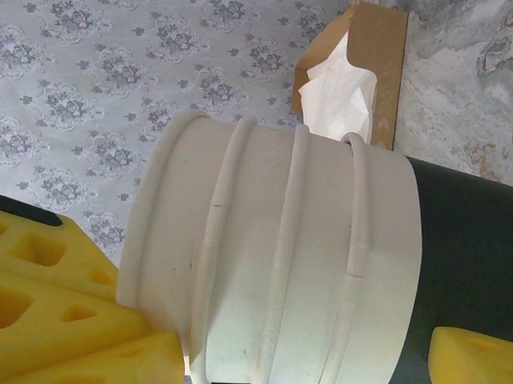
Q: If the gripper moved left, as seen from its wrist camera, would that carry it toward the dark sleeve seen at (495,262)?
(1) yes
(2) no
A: (2)
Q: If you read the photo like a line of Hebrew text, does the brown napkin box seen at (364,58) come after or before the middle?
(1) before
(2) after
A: (1)
